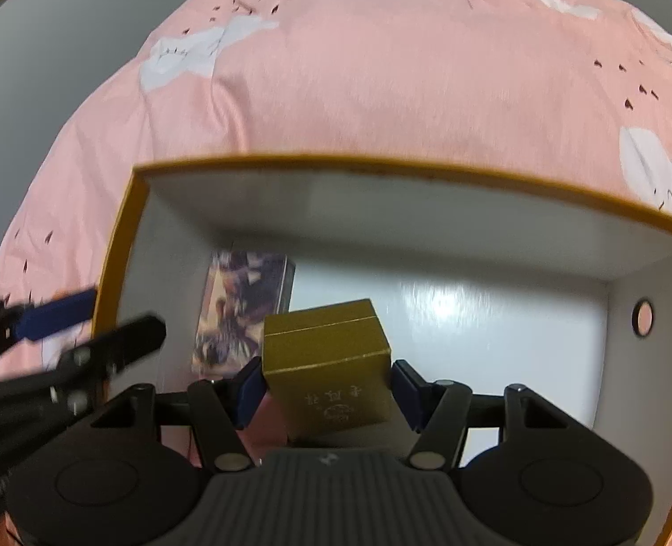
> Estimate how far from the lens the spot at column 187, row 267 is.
Maybe 189 millimeters.
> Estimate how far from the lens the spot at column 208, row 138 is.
Maybe 242 millimeters.
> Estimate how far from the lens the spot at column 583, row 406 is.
Maybe 161 millimeters.
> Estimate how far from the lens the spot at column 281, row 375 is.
Maybe 117 millimeters.
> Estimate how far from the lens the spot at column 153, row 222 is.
Maybe 155 millimeters.
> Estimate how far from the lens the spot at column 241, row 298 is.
Maybe 202 millimeters.
